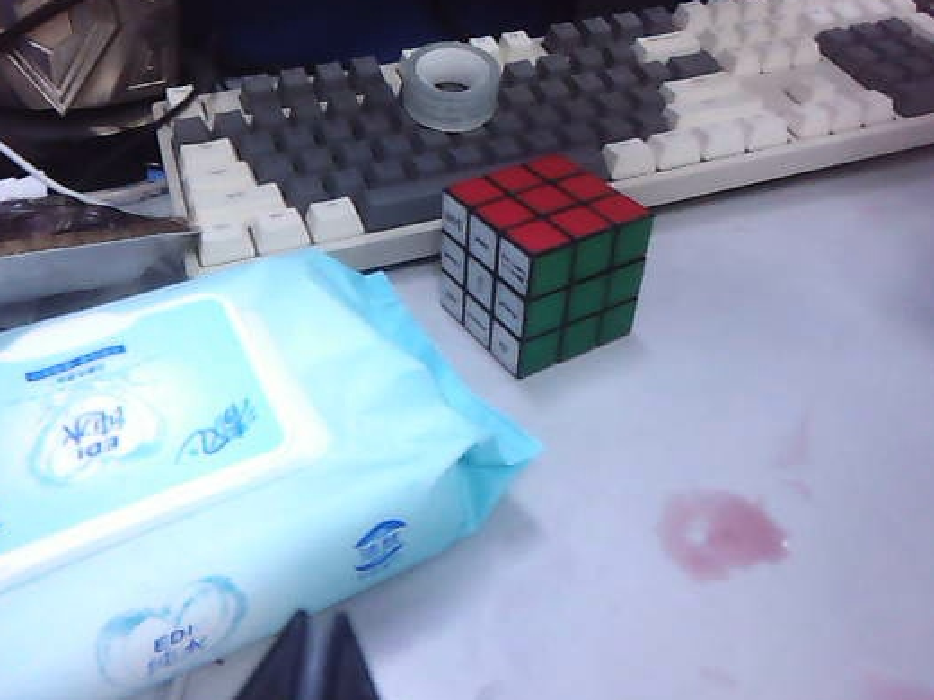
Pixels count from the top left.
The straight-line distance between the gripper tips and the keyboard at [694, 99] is 375 millimetres.
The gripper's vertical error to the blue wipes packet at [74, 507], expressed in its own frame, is 62 millimetres down.
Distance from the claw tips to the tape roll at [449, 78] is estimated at 350 millimetres.
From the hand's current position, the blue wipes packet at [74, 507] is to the left.
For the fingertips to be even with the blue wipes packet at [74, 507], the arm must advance 83 millimetres.
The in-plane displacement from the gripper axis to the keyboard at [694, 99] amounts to 152 millimetres right and 33 millimetres down.
